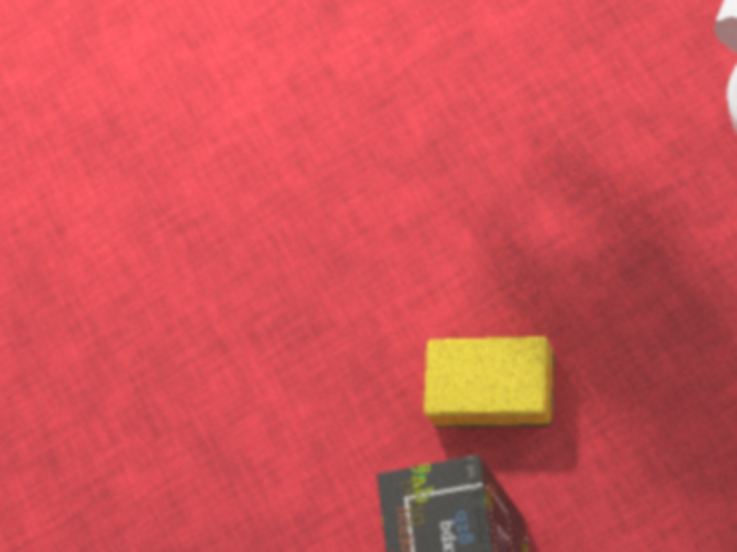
Out of the sponge seen at (x=488, y=382) and the box seen at (x=456, y=540), the one further from the camera is the sponge.
From the lens, the spot at (x=412, y=165) is about 5 ft away.
Between the spot at (x=374, y=532) and the spot at (x=414, y=530), the one lying at greater depth is the spot at (x=374, y=532).
Relative to the camera, the spot at (x=121, y=374) sits at a depth of 5 ft.
The distance from the camera to the spot at (x=501, y=512) is 4 ft.
The estimated depth of the spot at (x=535, y=366) from the camera is 5 ft.
